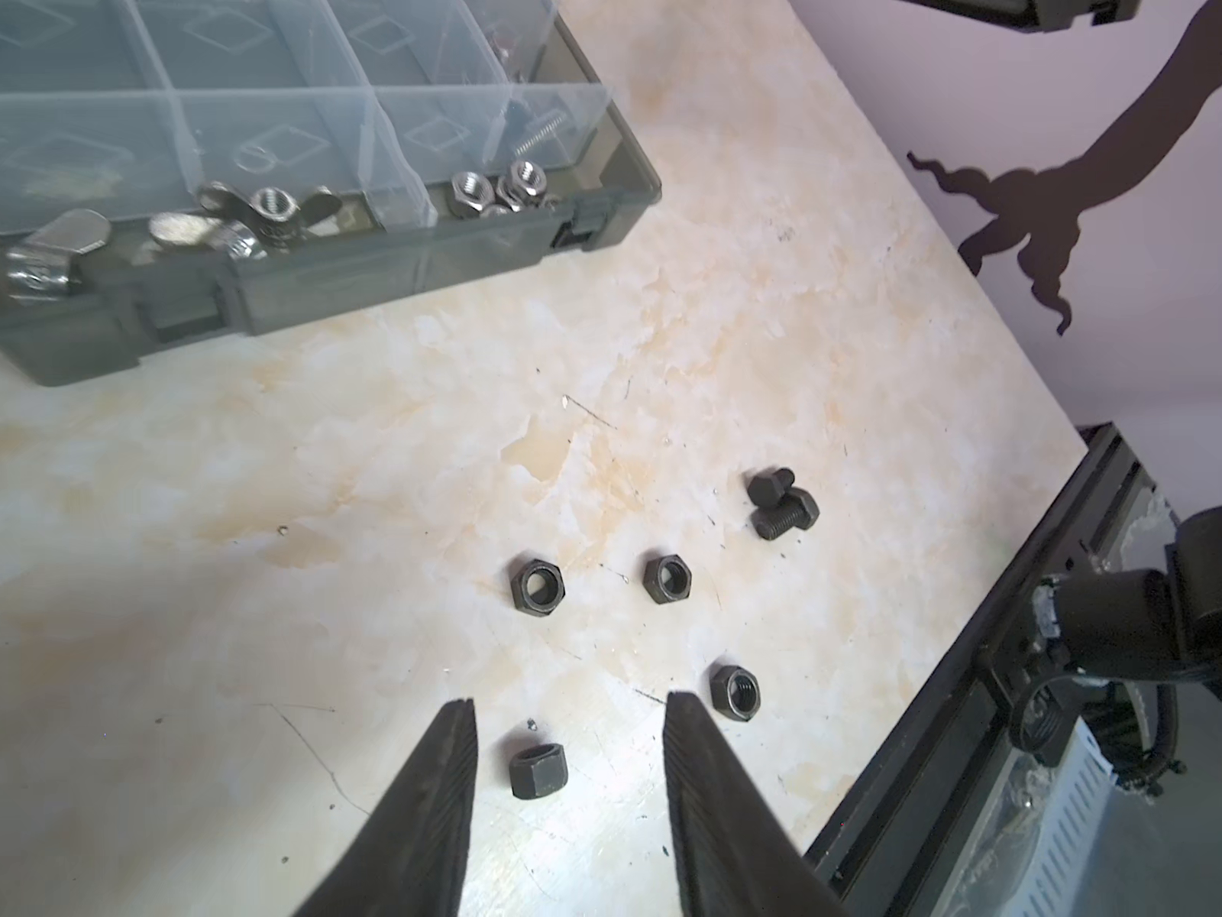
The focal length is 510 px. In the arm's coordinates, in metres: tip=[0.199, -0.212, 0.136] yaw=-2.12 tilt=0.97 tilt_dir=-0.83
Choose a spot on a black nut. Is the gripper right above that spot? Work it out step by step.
Black nut: pixel (540, 766)
Going straight down, the gripper lands at: (437, 718)
Error right in the image ≈ 0.036 m
Error up in the image ≈ -0.015 m
Image right, in the arm's axes = (cos(yaw), sin(yaw)) = (cos(-2.12), sin(-2.12)) = (-0.522, -0.853)
Image up, in the arm's axes = (-sin(yaw), cos(yaw)) = (0.853, -0.522)
Move = error right · image right + error up · image up = 0.036 · (-0.522, -0.853) + (-0.015) · (0.853, -0.522) = (-0.032, -0.023) m
New position = tip + move = (0.199, -0.212) + (-0.032, -0.023) = (0.167, -0.235) m
Length of the move = √((-0.032)² + (-0.023)²) = 0.039 m
Lined up (within 0.02 m)? 0.039 ≥ 0.02, so no
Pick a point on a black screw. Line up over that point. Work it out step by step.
Black screw: pixel (795, 513)
Going straight down, the gripper lands at: (437, 718)
Error right in the image ≈ 0.191 m
Error up in the image ≈ 0.094 m
Image right, in the arm's axes = (cos(yaw), sin(yaw)) = (cos(-2.12), sin(-2.12)) = (-0.522, -0.853)
Image up, in the arm's axes = (-sin(yaw), cos(yaw)) = (0.853, -0.522)
Move = error right · image right + error up · image up = 0.191 · (-0.522, -0.853) + 0.094 · (0.853, -0.522) = (-0.020, -0.212) m
New position = tip + move = (0.199, -0.212) + (-0.020, -0.212) = (0.179, -0.424) m
Length of the move = √((-0.020)² + (-0.212)²) = 0.213 m
Lined up before moving (within 0.02 m)? 0.213 ≥ 0.02, so no
